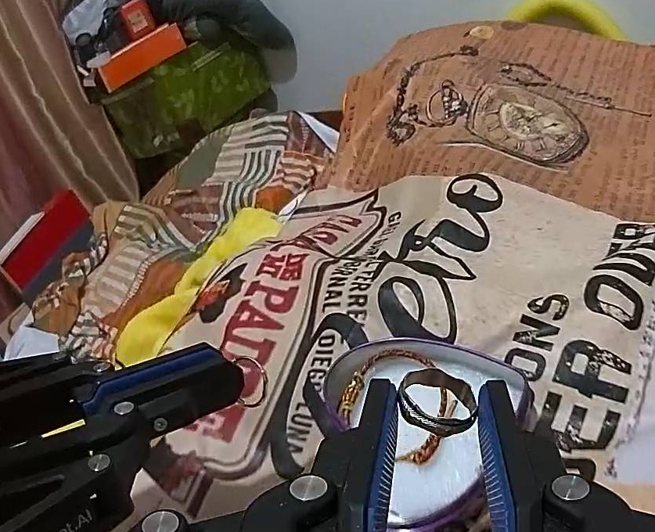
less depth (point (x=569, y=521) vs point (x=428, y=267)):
point (x=569, y=521)
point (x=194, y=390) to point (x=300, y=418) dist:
12.4 centimeters
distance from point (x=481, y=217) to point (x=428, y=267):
6.3 centimeters
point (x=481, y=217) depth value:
33.6 centimeters
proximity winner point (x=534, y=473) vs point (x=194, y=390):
point (x=534, y=473)
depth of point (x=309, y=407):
27.5 centimeters
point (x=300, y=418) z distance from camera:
27.0 centimeters
